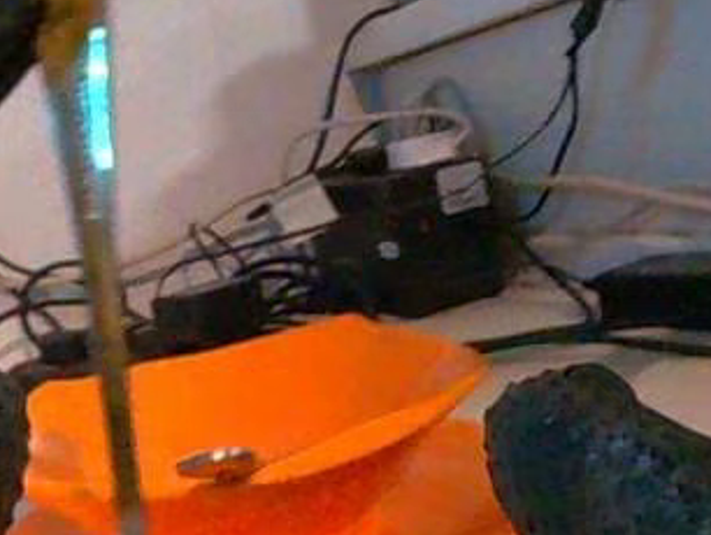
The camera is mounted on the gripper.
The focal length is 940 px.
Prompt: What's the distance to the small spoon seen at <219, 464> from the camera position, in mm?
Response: 248 millimetres

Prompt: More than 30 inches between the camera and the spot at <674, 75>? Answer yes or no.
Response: No

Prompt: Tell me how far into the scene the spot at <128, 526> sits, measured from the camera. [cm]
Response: 15.2 centimetres

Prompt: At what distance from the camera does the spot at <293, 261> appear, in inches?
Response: 29.7 inches

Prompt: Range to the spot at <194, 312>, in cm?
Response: 58.2 centimetres

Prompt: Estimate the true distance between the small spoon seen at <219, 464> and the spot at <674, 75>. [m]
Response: 0.428 metres

